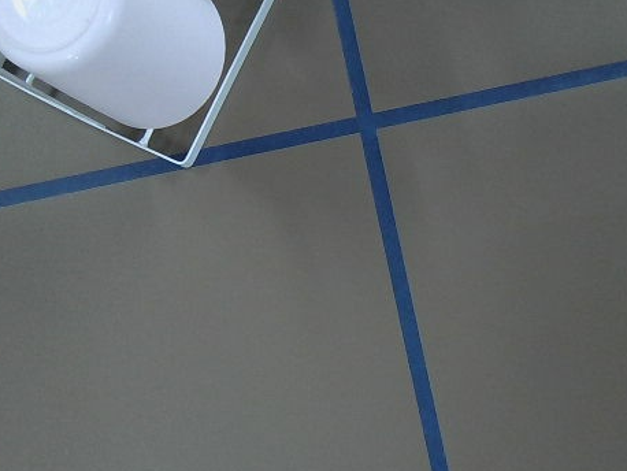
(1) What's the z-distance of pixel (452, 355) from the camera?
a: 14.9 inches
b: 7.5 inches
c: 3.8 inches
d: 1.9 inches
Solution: a
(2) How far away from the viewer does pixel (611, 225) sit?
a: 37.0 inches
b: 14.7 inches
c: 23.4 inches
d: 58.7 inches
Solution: b
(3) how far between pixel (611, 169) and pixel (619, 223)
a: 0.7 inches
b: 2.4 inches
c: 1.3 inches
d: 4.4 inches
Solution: c
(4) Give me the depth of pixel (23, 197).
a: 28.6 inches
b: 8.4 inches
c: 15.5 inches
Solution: c
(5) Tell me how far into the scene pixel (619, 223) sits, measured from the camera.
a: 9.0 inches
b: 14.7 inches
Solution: b
